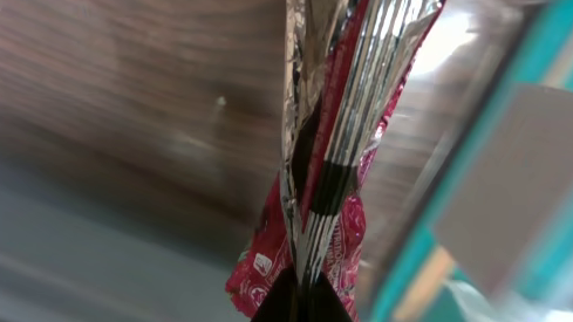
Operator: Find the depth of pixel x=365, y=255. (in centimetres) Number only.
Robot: 21.9
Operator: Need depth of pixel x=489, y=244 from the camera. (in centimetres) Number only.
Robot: 21.5
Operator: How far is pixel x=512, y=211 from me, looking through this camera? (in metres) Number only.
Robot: 0.209
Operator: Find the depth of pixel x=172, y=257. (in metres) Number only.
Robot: 0.226
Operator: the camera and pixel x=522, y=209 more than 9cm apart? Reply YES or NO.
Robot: YES
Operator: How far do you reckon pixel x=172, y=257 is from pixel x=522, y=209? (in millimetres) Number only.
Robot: 202
